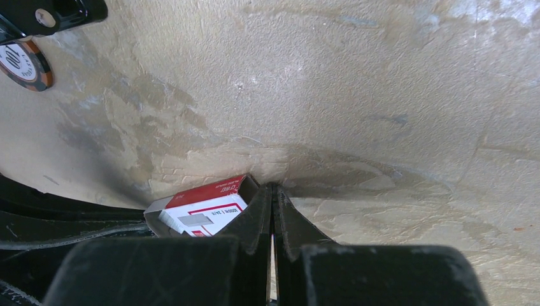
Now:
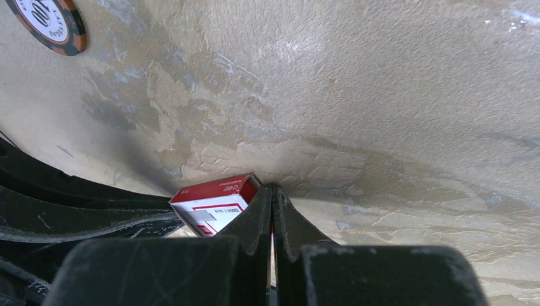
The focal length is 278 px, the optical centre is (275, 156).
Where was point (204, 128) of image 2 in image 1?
[158, 142]
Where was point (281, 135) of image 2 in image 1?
[217, 139]
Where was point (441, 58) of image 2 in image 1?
[310, 58]
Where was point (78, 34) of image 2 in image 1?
[44, 72]
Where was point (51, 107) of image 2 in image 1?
[33, 139]
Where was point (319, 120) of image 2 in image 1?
[241, 122]
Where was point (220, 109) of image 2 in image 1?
[165, 123]
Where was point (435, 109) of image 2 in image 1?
[322, 100]
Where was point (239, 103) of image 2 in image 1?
[178, 116]
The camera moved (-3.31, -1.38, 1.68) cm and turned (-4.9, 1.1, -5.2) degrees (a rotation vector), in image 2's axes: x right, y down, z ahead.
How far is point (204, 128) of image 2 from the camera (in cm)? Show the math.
Same point in image 1: (158, 142)
Lens distortion: small
Corrected for the turn = (158, 142) rotated by (4.9, -1.1, 5.2) degrees = (153, 107)
Disparity in x = 153 − 204 = -51 px
Pixels from centre = 153 − 275 = -122 px
Depth = (focal length × move right − pixels from centre × move ahead) / disparity = (278 × (-3.31) − (-122) × 1.68) / (-51) = (-920.18 − (-204.96)) / (-51) = -715.22 / (-51) = 14.0 cm
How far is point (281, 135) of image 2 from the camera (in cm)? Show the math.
Same point in image 1: (217, 139)
Lens distortion: small
Corrected for the turn = (217, 139) rotated by (4.9, -1.1, 5.2) degrees = (214, 109)
Disparity in x = 214 − 281 = -67 px
Pixels from centre = 214 − 275 = -61 px
Depth = (focal length × move right − pixels from centre × move ahead) / disparity = (278 × (-3.31) − (-61) × 1.68) / (-67) = (-920.18 − (-102.48)) / (-67) = -817.7 / (-67) = 12.2 cm
